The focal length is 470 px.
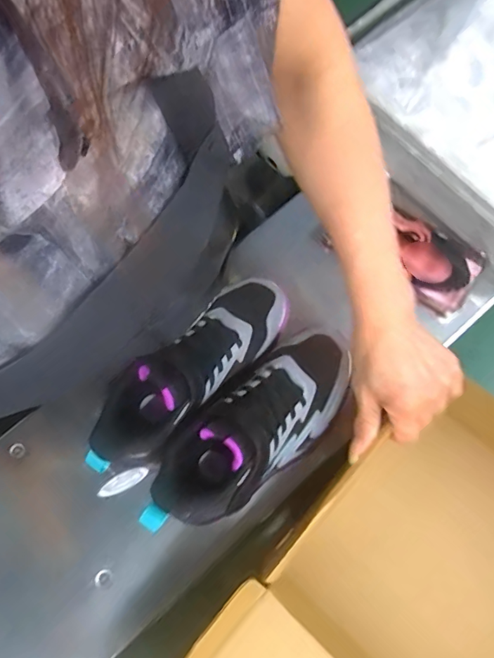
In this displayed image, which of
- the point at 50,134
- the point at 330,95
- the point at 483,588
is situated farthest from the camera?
the point at 483,588

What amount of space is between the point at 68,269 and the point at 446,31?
518 mm

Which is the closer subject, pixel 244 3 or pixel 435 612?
pixel 244 3

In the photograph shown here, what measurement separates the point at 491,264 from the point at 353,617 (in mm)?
386

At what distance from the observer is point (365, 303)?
36.8 centimetres

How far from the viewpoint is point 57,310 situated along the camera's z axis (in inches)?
8.43

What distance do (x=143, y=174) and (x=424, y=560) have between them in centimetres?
45.3

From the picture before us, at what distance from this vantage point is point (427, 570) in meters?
0.47

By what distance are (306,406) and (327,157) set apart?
208 millimetres

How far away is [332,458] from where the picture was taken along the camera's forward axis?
1.627 ft

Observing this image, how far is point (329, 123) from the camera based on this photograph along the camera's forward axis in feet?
1.06

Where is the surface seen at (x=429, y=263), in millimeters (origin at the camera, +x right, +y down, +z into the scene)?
(186, -67, 485)

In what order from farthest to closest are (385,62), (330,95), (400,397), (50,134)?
(385,62) → (400,397) → (330,95) → (50,134)

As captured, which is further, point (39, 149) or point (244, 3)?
point (244, 3)

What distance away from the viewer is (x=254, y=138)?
0.28 metres

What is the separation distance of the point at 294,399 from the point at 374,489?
151 mm

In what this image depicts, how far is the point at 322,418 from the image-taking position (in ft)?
1.42

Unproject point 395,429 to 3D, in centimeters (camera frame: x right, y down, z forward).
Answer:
(11.8, 8.0, 38.0)

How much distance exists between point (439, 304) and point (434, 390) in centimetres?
15.4

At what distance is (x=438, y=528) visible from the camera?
467mm

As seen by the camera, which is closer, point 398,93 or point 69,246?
point 69,246

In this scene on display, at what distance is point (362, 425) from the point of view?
0.39 metres

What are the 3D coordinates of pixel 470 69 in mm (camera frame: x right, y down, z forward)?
(225, -262, 478)
